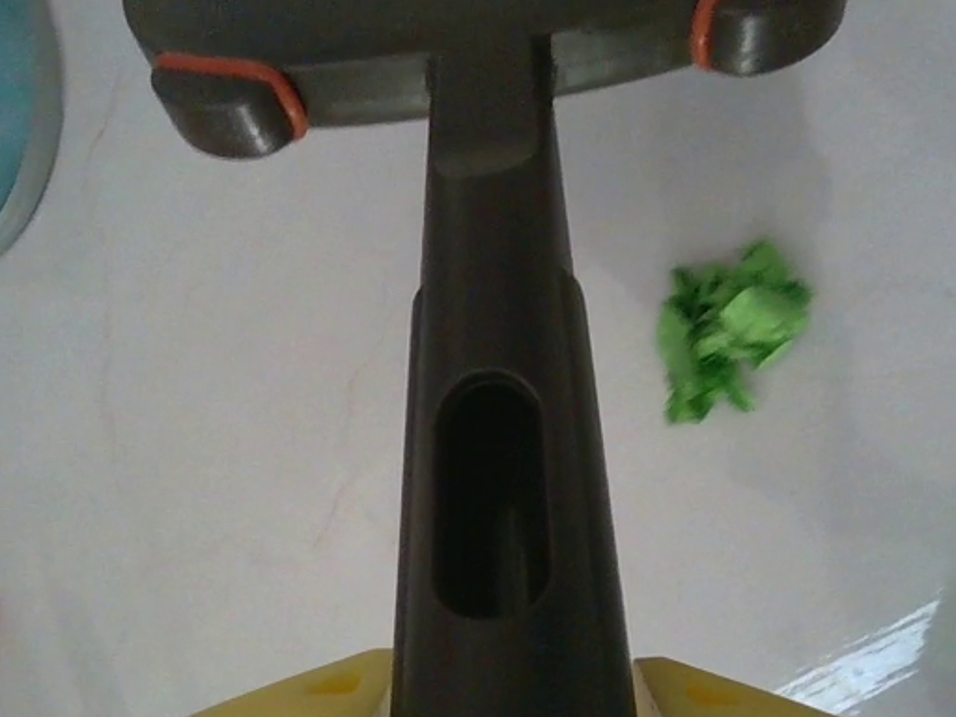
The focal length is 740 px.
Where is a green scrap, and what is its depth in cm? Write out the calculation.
Pixel: (727, 318)
Edge pixels: (657, 339), (807, 322)
Size in the image = sqrt((807 - 657)^2 + (339 - 322)^2) = 151 px
Actual size ≈ 5.3 cm
Distance = focal length * actual size / size in the image = 740 * 5.3 / 151 = 26.0 cm
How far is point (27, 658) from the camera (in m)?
0.460
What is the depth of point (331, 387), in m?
0.359
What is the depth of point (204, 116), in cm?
12.4
